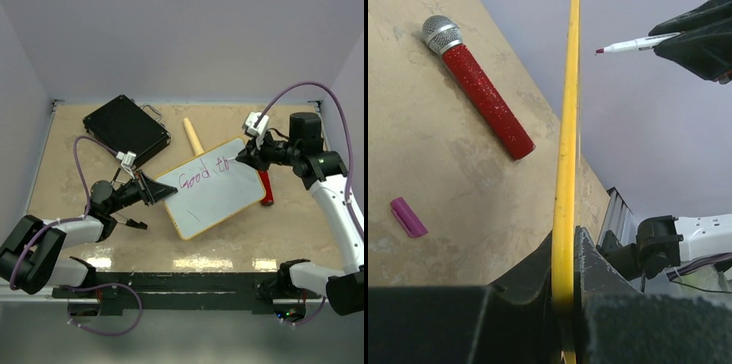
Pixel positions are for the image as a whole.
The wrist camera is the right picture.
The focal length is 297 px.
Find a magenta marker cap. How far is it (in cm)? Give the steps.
Pixel: (407, 217)
Endpoints: (393, 200), (420, 236)
Size in the image = sqrt((420 - 393)^2 + (236 - 200)^2) = 45 px
True size: about 4.2 cm
Distance from the camera = focal length * true size / size in the image = 297 * 4.2 / 45 = 27.7 cm
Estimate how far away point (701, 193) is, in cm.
77.8
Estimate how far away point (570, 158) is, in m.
0.099
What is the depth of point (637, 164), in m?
0.773
